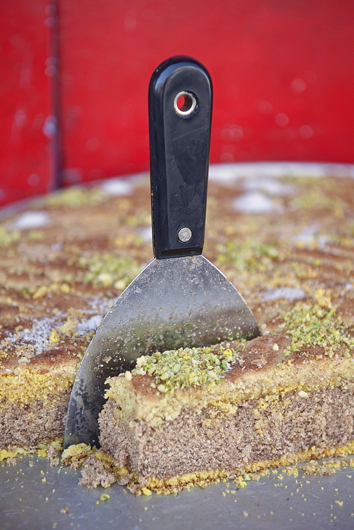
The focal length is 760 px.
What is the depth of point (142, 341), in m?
0.399
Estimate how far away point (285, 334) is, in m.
0.433
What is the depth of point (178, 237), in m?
0.394
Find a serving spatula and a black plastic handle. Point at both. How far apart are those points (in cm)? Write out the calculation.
Serving spatula: at (178, 257), depth: about 40.4 cm
Black plastic handle: at (179, 156), depth: about 37.5 cm
Gap in the image plane: about 5.0 cm
Depth gap = 40.4 - 37.5 = 2.9 cm
Distance = sqrt(gap in the image plane^2 + depth gap^2) = sqrt(5.0^2 + 2.9^2) = 5.8 cm
